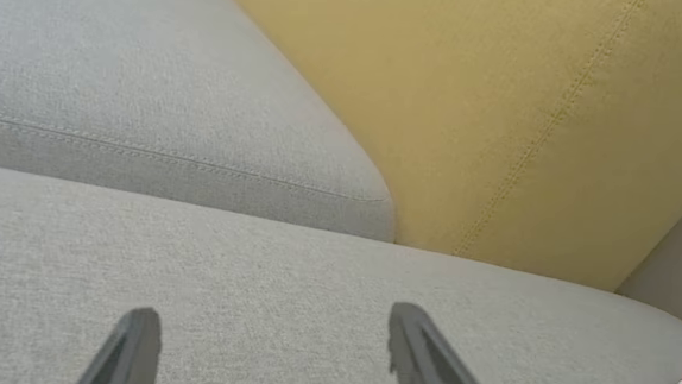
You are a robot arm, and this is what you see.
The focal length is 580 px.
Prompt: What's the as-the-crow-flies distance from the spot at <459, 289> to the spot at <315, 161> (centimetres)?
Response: Around 23.9 centimetres, point to point.

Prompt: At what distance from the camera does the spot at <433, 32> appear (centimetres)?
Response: Around 74.0 centimetres.

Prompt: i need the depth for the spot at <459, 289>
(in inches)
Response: The camera is 15.9 inches from the spot at <459, 289>.

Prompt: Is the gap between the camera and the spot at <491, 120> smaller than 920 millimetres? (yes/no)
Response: Yes

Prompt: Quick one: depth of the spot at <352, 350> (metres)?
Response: It's roughly 0.268 metres from the lens.

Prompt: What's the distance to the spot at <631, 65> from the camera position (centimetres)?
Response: Approximately 57.8 centimetres.

